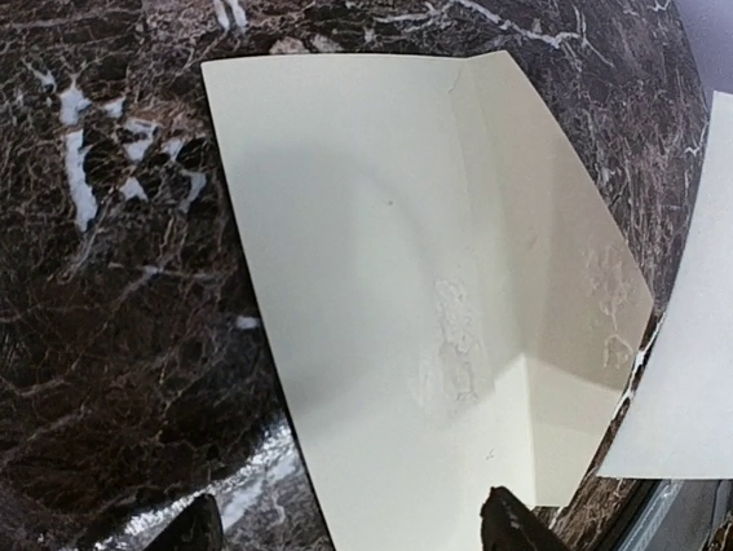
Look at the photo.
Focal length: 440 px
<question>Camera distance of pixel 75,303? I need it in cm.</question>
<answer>9.4</answer>
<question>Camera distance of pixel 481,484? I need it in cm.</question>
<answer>17.5</answer>
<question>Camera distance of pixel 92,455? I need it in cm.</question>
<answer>9.4</answer>
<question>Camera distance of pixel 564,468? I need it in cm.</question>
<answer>21.4</answer>
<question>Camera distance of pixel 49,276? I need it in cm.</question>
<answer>9.0</answer>
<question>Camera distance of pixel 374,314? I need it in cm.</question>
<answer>14.3</answer>
